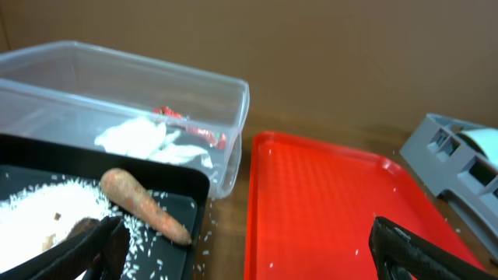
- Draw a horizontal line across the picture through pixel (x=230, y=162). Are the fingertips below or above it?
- below
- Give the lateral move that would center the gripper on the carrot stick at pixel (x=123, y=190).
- 13.7 centimetres left
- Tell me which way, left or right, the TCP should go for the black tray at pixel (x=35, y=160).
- left
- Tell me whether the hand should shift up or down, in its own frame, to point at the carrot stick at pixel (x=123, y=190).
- down
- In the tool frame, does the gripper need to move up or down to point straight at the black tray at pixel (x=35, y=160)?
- down
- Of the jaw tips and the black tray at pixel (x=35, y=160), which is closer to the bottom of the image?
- the jaw tips
